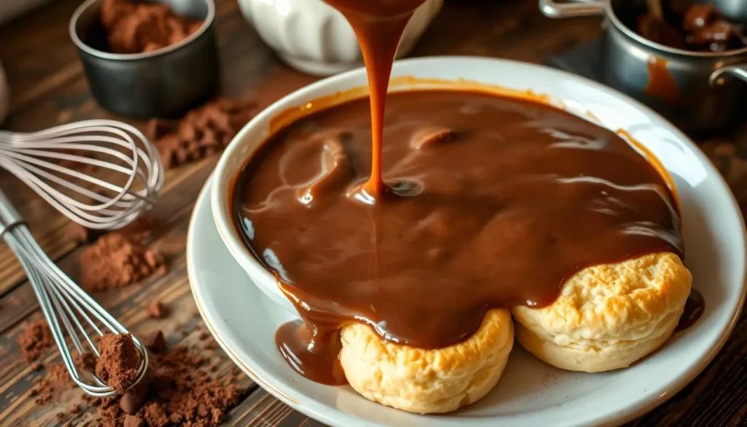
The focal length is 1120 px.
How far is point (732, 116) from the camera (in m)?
0.563
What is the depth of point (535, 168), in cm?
47.8
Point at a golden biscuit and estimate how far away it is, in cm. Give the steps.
Pixel: (609, 314)
Opposite edges: (525, 347), (691, 279)
Apparent size = sqrt((691 - 525)**2 + (347 - 279)**2) = 179 px
True size ~ 6.8 cm
Distance = focal length * true size / apparent size = 1120 * 6.8 / 179 = 42.5 cm
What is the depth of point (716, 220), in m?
0.474
